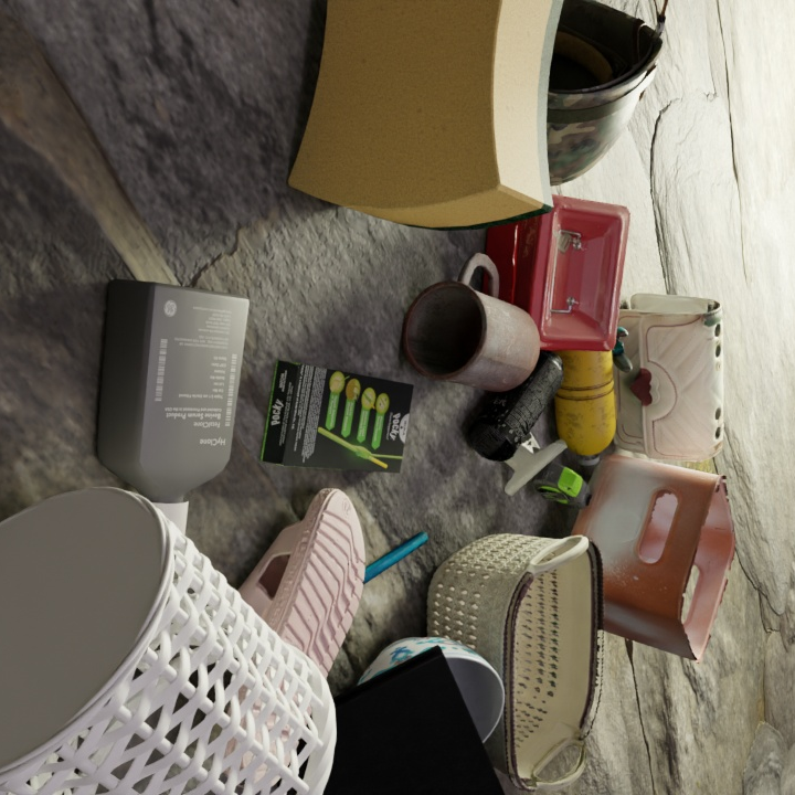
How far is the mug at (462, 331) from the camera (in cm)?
94.2
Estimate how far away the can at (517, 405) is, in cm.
105.7
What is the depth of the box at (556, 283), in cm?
104.5
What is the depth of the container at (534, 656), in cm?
103.4
